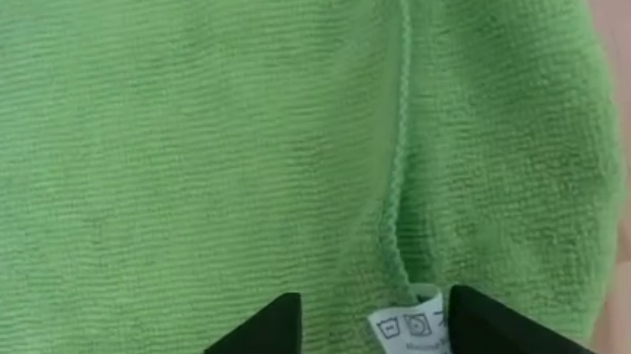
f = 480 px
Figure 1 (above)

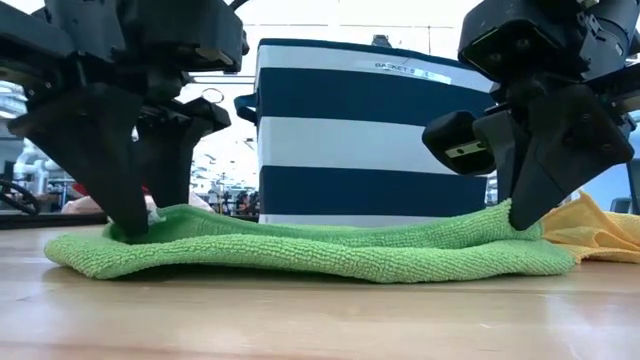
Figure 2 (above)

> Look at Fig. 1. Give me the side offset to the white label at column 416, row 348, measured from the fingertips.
1 centimetre to the right
